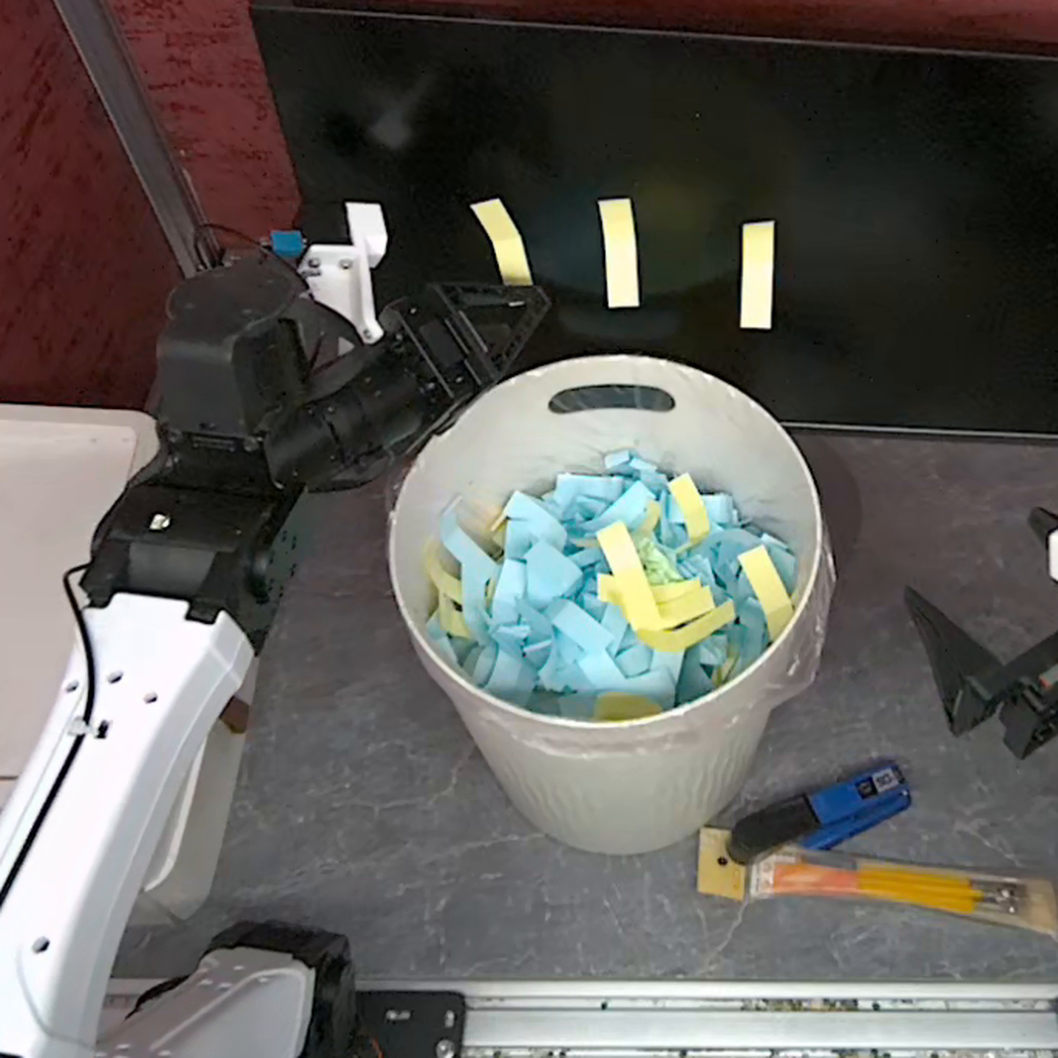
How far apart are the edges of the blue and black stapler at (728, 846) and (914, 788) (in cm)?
15.3
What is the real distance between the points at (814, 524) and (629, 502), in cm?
14.6
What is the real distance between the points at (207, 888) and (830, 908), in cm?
45.6
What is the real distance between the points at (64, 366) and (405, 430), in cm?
56.4
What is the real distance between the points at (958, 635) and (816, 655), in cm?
10.7
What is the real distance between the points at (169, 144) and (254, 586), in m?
0.78
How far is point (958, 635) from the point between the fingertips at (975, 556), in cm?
7.1
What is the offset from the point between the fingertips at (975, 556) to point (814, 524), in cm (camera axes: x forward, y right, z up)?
2.3, -9.1, 1.6
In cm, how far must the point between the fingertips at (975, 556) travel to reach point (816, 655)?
11.2
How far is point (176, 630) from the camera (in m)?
0.48
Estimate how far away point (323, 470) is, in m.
0.59
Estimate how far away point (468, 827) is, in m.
0.85
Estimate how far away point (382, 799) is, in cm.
86.3
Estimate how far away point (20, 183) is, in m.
0.94
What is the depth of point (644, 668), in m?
0.72
